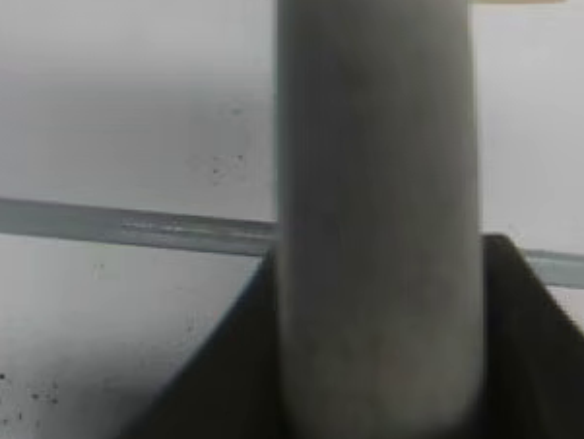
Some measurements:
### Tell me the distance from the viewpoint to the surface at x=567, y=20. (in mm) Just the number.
190

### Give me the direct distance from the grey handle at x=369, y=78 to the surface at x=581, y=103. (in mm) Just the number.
125

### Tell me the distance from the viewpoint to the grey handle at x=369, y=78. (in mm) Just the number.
83

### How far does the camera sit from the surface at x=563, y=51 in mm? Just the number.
192

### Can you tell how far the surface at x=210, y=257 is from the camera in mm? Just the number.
221

